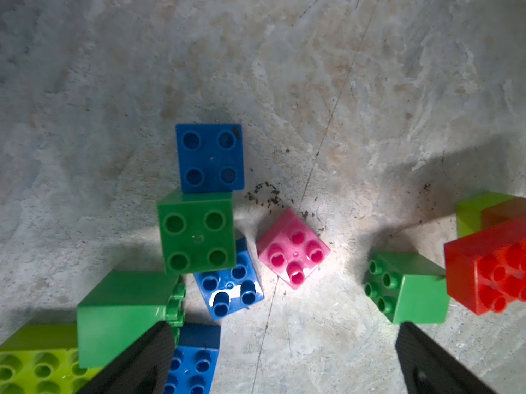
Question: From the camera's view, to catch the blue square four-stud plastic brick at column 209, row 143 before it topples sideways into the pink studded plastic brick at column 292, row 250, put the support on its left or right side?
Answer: right

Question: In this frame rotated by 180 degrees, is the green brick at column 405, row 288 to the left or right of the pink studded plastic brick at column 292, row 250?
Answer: left

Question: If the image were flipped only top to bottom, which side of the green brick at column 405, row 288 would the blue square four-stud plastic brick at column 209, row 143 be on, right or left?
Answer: left

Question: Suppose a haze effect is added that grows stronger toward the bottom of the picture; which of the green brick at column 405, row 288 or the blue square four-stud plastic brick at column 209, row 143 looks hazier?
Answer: the green brick

